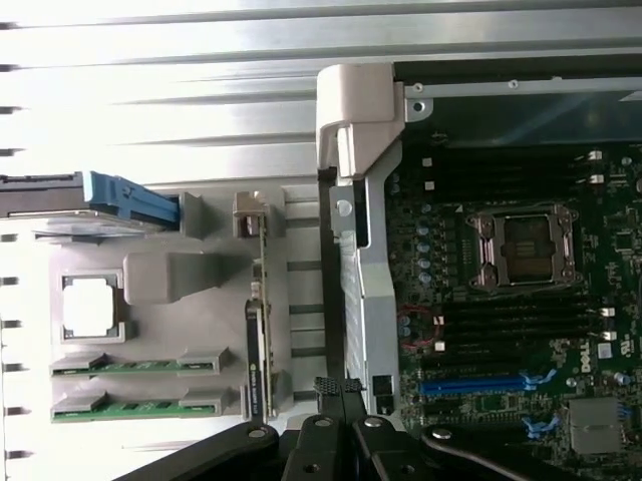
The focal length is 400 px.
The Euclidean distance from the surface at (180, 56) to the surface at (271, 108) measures 10.1 centimetres.
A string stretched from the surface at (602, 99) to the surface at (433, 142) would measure 11.8 centimetres.
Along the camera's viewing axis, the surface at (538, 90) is 20.4 centimetres out.
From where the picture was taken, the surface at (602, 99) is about 24.3 centimetres away.
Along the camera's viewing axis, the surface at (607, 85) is 20.4 centimetres out.
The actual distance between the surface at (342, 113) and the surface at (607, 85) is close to 13.9 centimetres.
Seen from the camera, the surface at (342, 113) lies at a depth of 20.2 centimetres.
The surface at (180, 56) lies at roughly 37.1 centimetres from the camera.
